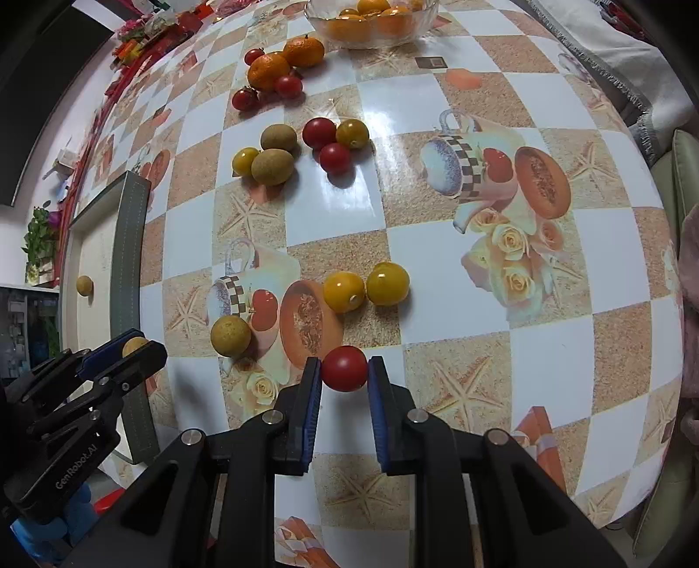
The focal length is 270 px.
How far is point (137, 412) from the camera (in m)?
0.178
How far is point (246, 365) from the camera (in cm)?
16.6
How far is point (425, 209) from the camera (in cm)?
14.3
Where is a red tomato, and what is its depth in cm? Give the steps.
Position in the image: (344, 368)
Edge pixels: (344, 345), (344, 392)
Size in pixels = 392 − 345 = 47 px
Real size ≈ 2.1 cm
Distance = focal length × real size ÷ size in pixels = 270 × 2.1 ÷ 47 = 12.1 cm
